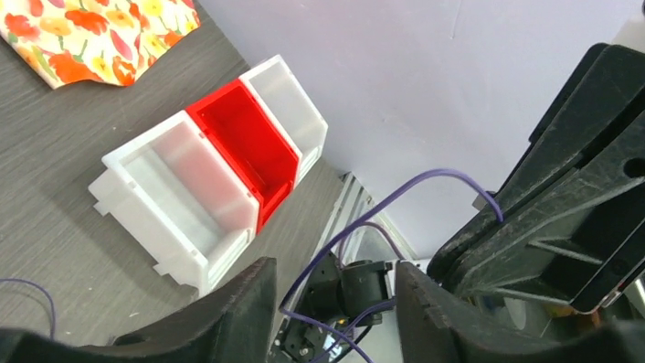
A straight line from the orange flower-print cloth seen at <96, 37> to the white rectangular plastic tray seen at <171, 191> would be 19 centimeters long.
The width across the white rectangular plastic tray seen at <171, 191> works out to 18 centimeters.
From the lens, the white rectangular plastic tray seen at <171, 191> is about 50 centimeters away.
